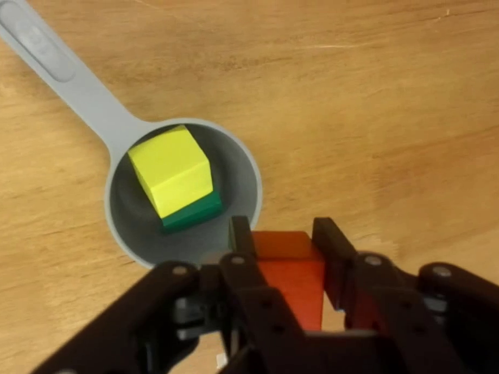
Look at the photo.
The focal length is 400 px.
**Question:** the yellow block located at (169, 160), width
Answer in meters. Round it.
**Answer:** Roughly 0.04 m.

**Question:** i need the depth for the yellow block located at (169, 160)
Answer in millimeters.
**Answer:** It's 208 mm away.

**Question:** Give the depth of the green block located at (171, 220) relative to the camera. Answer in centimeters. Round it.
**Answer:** Roughly 24 cm from the viewpoint.

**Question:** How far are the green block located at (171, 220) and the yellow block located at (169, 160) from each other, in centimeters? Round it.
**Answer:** Approximately 5 cm.

